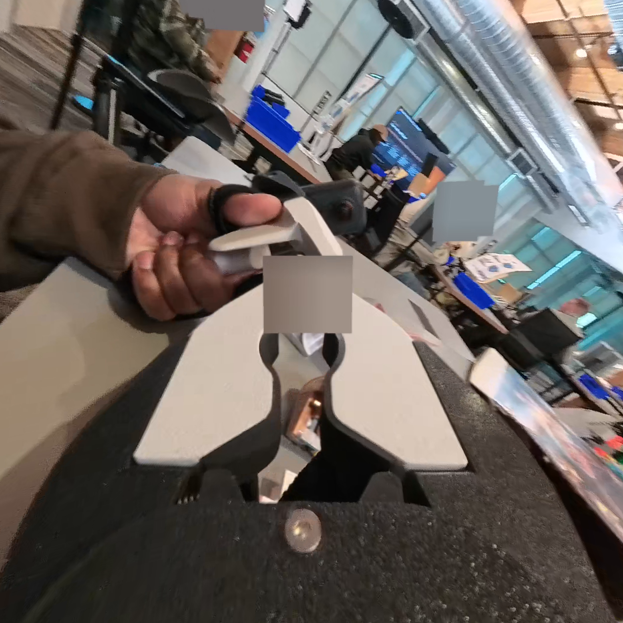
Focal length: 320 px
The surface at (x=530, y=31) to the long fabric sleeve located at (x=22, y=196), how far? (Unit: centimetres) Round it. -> It comes to 609cm.
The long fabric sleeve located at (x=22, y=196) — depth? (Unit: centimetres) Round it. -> It's 21cm away.
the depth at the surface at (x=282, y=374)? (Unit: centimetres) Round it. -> It's about 29cm away.
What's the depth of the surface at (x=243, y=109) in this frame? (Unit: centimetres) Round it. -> Somewhere near 176cm.
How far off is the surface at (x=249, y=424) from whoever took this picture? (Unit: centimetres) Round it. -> About 7cm from the camera.
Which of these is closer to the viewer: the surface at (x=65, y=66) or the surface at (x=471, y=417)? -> The surface at (x=471, y=417), by the look of it.
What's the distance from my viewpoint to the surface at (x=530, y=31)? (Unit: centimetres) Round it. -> The depth is 418cm.
